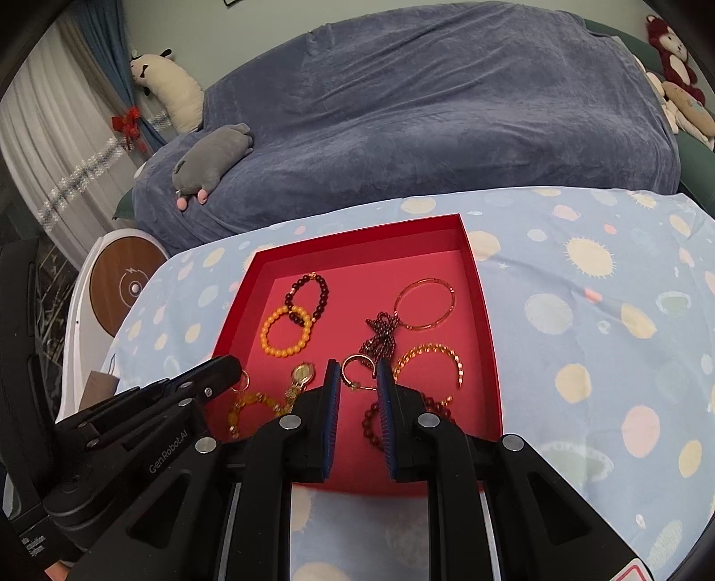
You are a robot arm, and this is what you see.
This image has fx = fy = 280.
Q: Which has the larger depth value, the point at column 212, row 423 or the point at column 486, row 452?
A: The point at column 212, row 423 is more distant.
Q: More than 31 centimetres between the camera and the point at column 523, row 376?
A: nope
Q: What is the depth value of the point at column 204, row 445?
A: Roughly 6.3 centimetres from the viewpoint.
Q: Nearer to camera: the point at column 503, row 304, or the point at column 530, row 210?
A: The point at column 503, row 304 is closer.
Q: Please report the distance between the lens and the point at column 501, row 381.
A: 19.1 centimetres, roughly.
